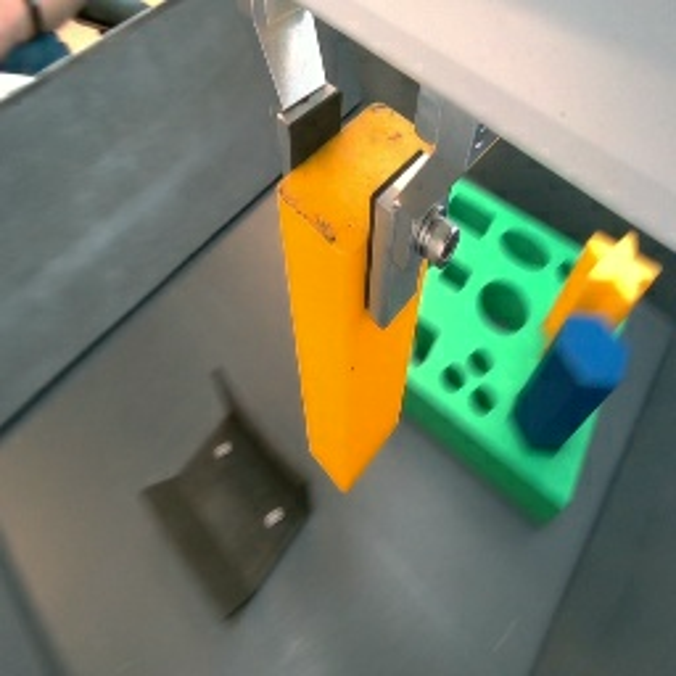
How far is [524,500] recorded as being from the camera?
39.1cm

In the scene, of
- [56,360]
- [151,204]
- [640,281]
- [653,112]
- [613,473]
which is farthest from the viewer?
[151,204]

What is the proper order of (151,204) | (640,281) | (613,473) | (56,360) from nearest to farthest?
(640,281) < (613,473) < (56,360) < (151,204)

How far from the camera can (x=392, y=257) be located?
121 millimetres

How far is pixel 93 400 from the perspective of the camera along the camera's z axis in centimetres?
45.8

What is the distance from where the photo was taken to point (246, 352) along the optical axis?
1.578 feet

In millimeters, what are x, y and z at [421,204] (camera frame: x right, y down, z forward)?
(24, -27, 110)

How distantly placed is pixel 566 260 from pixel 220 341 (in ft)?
1.334

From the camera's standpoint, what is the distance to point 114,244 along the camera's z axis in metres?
0.491

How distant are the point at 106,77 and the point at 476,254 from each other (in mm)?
465

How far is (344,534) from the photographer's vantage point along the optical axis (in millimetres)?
396

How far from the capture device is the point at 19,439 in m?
0.439

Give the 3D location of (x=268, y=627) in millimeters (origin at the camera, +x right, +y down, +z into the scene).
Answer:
(-55, 193, 364)

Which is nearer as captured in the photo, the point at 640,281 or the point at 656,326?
the point at 640,281

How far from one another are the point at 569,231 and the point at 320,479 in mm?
399

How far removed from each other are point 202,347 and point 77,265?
15.8 cm

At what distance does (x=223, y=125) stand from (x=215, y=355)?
242 mm

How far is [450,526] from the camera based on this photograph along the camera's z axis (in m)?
0.398

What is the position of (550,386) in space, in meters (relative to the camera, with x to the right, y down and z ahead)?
(0.174, 0.029, 0.324)

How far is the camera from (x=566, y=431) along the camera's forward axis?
343 millimetres

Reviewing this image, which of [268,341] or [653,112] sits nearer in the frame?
[653,112]

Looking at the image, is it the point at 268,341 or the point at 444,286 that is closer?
the point at 444,286

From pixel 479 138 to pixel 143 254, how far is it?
19.34 inches
